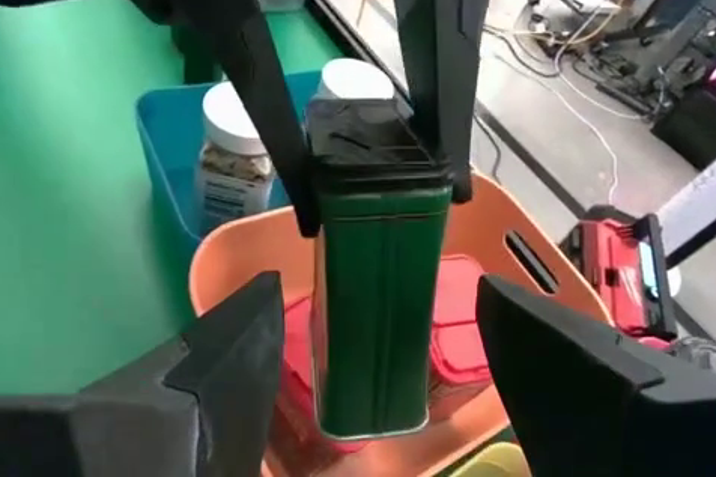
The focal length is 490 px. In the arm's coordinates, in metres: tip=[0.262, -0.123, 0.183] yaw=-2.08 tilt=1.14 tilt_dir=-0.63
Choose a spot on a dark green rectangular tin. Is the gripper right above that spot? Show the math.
Dark green rectangular tin: pixel (369, 289)
Where the gripper would land: (373, 316)
Offset right in the picture ≈ -0.002 m
Offset up in the picture ≈ 0.003 m
Picture right, in the arm's axes = (cos(yaw), sin(yaw)) = (cos(-2.08), sin(-2.08)) = (-0.487, -0.873)
Picture up, in the arm's axes = (-sin(yaw), cos(yaw)) = (0.873, -0.487)
Move = offset right * picture right + offset up * picture up = -0.002 * (-0.487, -0.873) + 0.003 * (0.873, -0.487) = (0.004, 0.000) m
New position = tip + move = (0.262, -0.123) + (0.004, 0.000) = (0.266, -0.123) m
Length of the move = sqrt(0.004^2 + 0.000^2) = 0.004 m
Lined up (within 0.02 m)? 0.004 < 0.02, so yes
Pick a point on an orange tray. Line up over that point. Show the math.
Orange tray: pixel (227, 261)
Where the gripper would land: (373, 316)
Offset right in the picture ≈ -0.039 m
Offset up in the picture ≈ 0.093 m
Picture right, in the arm's axes = (cos(yaw), sin(yaw)) = (cos(-2.08), sin(-2.08)) = (-0.487, -0.873)
Picture up, in the arm's axes = (-sin(yaw), cos(yaw)) = (0.873, -0.487)
Move = offset right * picture right + offset up * picture up = -0.039 * (-0.487, -0.873) + 0.093 * (0.873, -0.487) = (0.100, -0.011) m
New position = tip + move = (0.262, -0.123) + (0.100, -0.011) = (0.362, -0.134) m
Length of the move = sqrt(0.100^2 + (-0.011)^2) = 0.101 m
Lined up to begin with (within 0.02 m)? 0.101 >= 0.02, so no
